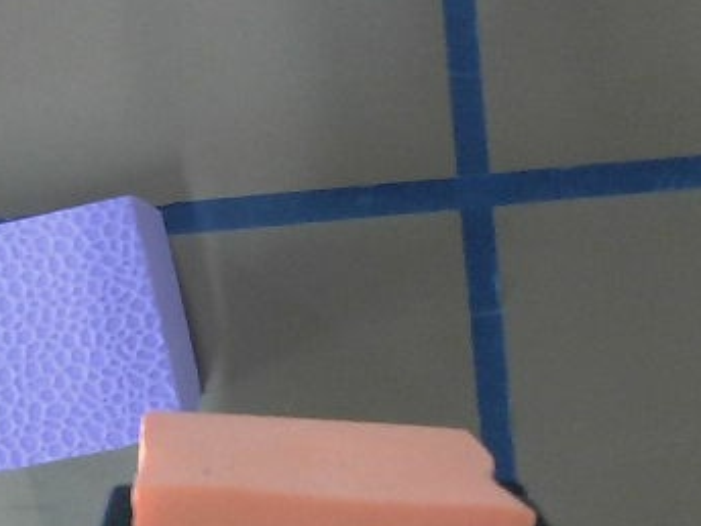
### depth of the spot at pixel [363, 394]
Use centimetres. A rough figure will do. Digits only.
29

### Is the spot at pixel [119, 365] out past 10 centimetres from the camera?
yes

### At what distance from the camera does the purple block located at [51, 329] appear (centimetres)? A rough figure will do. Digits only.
23

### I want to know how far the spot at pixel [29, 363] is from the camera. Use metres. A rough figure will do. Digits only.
0.23

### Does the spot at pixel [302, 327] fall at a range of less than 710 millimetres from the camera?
yes

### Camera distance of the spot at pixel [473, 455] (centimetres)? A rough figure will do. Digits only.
16

